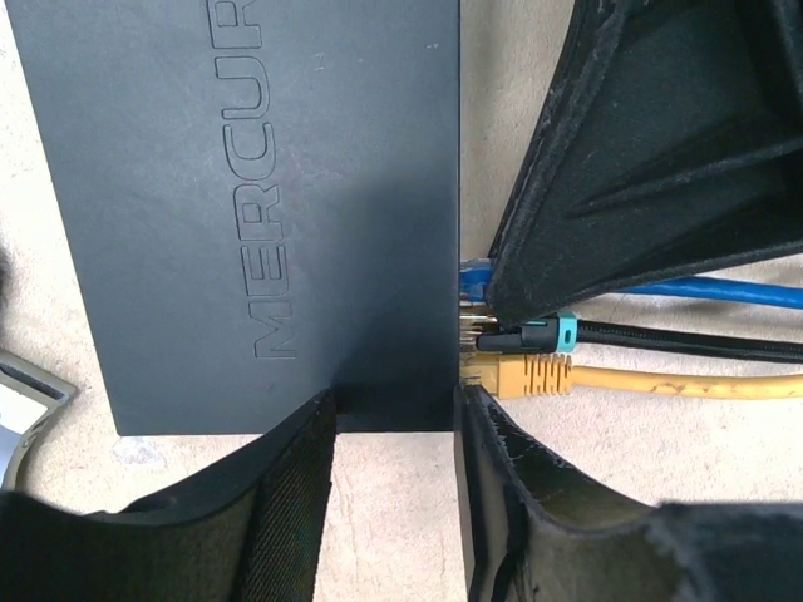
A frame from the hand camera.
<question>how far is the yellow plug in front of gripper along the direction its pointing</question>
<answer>~0.008 meters.</answer>
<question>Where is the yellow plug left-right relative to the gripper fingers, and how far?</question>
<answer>0.032 meters to the right.</answer>
